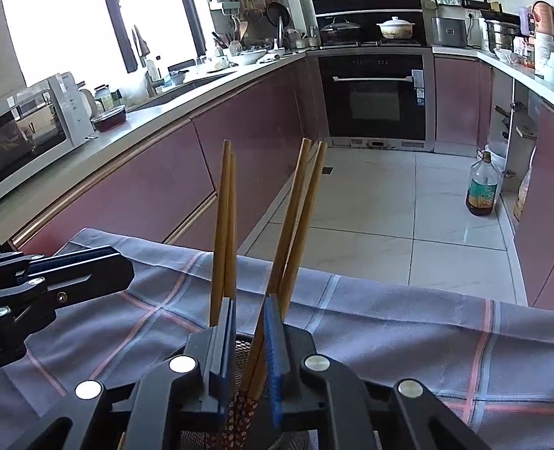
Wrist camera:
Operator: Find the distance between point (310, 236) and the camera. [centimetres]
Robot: 156.8 centimetres or so.
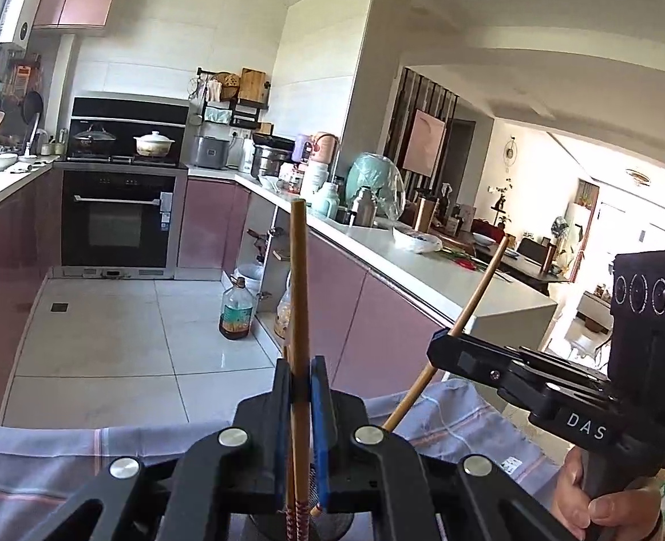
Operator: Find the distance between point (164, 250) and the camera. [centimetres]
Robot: 222.7 centimetres or so.
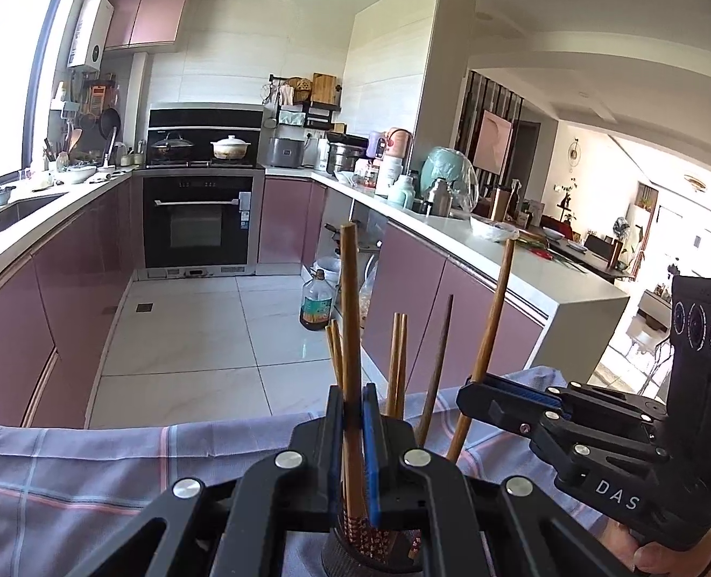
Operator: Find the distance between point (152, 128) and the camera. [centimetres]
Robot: 197.3 centimetres or so.
